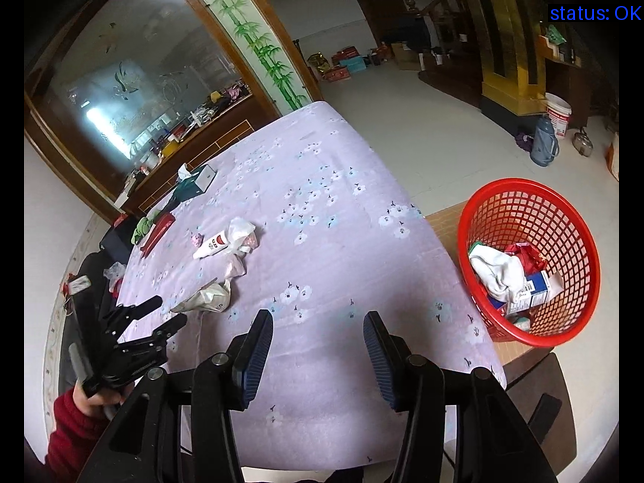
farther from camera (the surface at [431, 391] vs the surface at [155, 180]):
the surface at [155, 180]
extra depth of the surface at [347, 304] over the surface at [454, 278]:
4 cm
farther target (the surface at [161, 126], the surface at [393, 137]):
the surface at [161, 126]
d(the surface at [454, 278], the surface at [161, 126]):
366 cm
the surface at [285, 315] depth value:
28 cm
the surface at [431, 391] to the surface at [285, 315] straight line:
23 cm
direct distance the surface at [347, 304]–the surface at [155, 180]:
141 cm
